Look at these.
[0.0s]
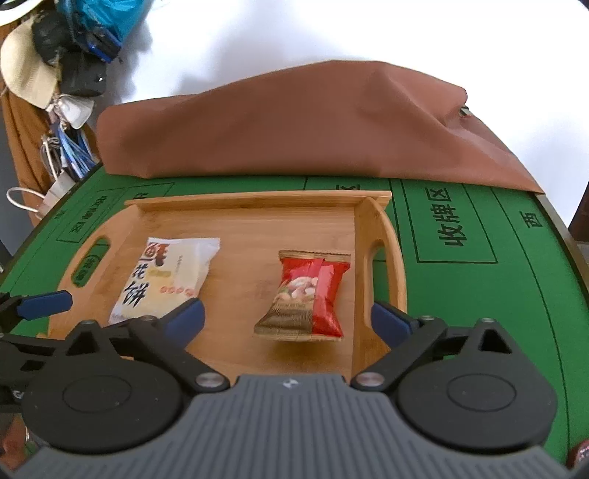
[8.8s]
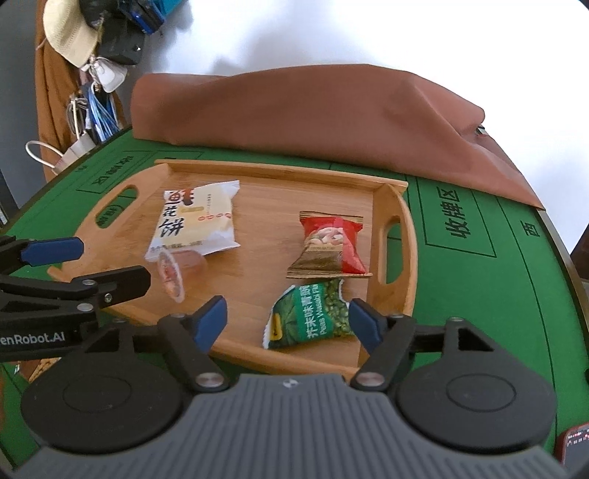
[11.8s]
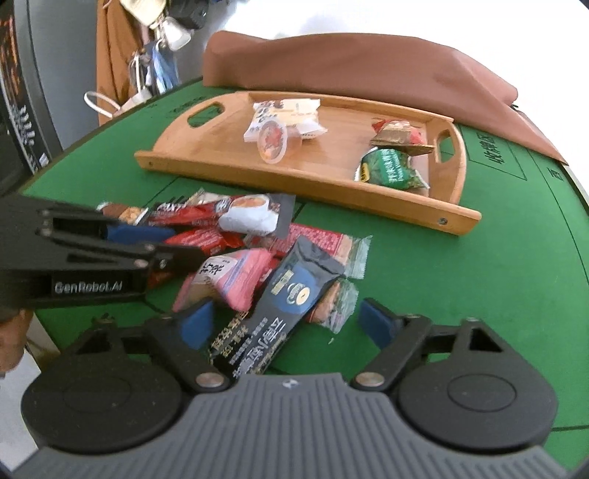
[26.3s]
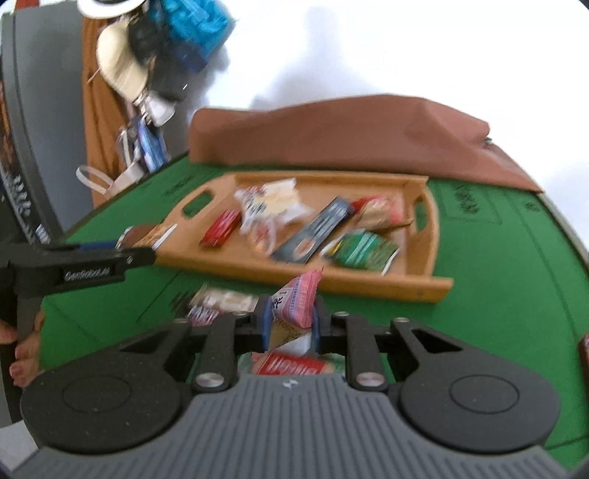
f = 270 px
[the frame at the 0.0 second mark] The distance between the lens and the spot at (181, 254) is 0.252 m.
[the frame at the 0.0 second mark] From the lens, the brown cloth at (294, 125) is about 0.409 m away.
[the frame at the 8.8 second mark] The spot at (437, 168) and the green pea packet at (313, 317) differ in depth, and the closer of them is the green pea packet at (313, 317).
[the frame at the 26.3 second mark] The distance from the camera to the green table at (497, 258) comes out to 0.269 m.
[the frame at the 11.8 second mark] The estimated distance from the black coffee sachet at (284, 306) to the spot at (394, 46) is 0.588 m.
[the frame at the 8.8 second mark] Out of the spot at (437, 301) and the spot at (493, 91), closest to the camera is the spot at (437, 301).
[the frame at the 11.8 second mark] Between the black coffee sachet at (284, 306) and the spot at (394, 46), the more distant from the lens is the spot at (394, 46).
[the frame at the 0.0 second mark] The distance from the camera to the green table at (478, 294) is 0.213 m.
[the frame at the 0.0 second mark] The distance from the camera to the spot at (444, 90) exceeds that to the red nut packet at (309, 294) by 0.275 m.
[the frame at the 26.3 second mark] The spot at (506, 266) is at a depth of 0.254 m.
